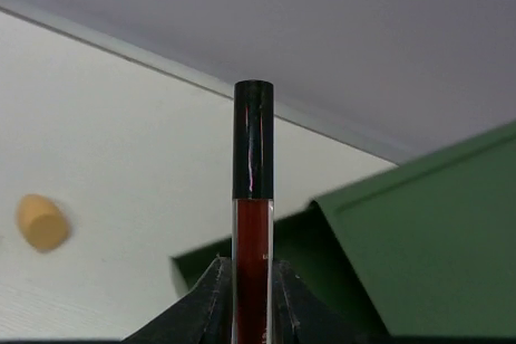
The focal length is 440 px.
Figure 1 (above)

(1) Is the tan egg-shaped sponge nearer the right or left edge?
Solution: Left.
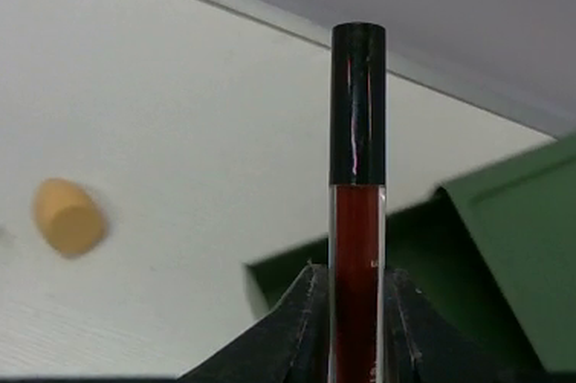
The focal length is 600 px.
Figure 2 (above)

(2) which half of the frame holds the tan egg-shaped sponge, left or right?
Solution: Left.
